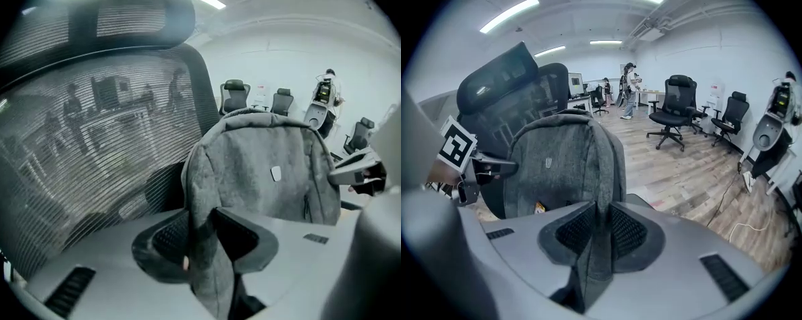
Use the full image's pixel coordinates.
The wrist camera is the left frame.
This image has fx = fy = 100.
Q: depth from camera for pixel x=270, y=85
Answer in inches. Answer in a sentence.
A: From the viewpoint of this photo, pixel x=270, y=85 is 73.8 inches away.
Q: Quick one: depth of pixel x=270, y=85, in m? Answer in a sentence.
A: The range from the camera to pixel x=270, y=85 is 1.857 metres.
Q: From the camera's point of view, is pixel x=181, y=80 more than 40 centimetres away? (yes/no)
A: no
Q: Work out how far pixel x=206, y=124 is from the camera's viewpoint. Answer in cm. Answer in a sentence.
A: The depth of pixel x=206, y=124 is 21.7 centimetres.
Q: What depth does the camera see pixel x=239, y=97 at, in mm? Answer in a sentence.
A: In camera coordinates, pixel x=239, y=97 has a depth of 1496 millimetres.
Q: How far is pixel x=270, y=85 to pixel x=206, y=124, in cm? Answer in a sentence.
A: The direct distance between pixel x=270, y=85 and pixel x=206, y=124 works out to 297.6 centimetres.
